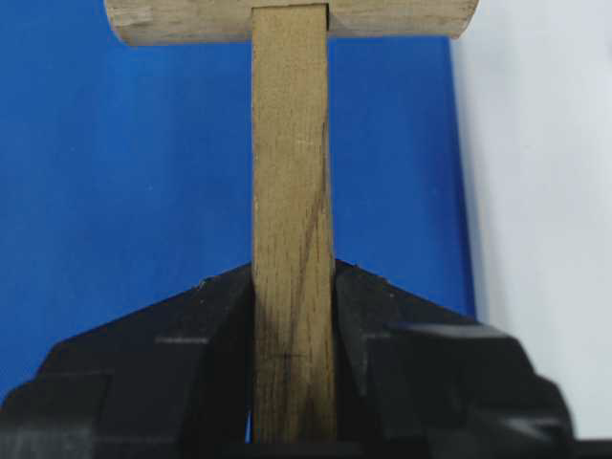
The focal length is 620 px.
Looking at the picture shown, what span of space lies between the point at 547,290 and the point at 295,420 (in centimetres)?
19.5

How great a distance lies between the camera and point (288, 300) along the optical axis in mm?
122

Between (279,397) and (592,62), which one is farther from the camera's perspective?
(592,62)

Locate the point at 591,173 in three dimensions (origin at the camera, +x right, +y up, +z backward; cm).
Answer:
(13.9, 3.1, -29.8)

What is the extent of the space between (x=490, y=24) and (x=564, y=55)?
0.136 feet

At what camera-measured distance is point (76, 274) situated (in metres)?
0.272

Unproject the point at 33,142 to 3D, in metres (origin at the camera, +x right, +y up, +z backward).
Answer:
(-0.129, 0.047, -0.298)

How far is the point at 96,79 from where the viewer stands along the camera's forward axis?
0.311 metres

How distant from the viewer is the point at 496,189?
0.965 feet

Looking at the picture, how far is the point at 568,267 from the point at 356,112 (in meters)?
0.123

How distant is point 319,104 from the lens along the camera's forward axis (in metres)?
0.132

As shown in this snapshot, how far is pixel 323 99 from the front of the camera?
13.2 cm

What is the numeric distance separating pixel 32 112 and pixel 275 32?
21.2 centimetres

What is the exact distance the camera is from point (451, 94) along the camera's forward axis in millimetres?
311

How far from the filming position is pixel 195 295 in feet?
0.343

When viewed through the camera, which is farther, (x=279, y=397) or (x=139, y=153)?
(x=139, y=153)

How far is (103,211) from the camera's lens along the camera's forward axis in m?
0.282

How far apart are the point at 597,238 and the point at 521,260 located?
0.038 meters

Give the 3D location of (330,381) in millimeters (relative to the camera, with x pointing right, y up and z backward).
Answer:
(5, -27, -119)

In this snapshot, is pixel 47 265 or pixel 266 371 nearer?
pixel 266 371
